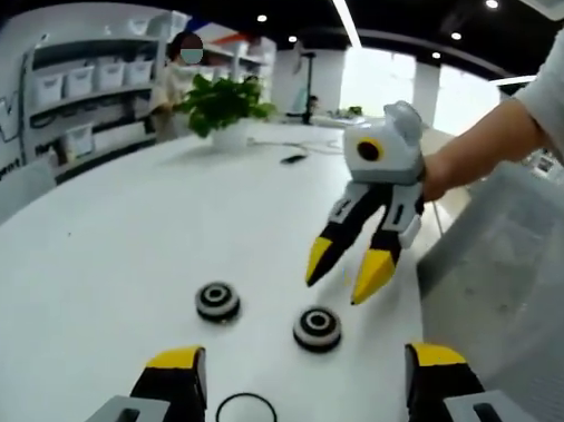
quick one: in the image, would the potted plant at (x=220, y=107) go down or up to get to the small round metal wheel at (x=318, y=327)?

down

The small round metal wheel at (x=318, y=327) is fixed in place. Closer to the camera or farther from it: which way does the potted plant at (x=220, y=107) have to go to reach it?

closer

If the potted plant at (x=220, y=107) stays put, which way does the small round metal wheel at (x=318, y=327) go to reach it, right or left?

left

Is the small round metal wheel at (x=318, y=327) over 2 centimetres across?

yes

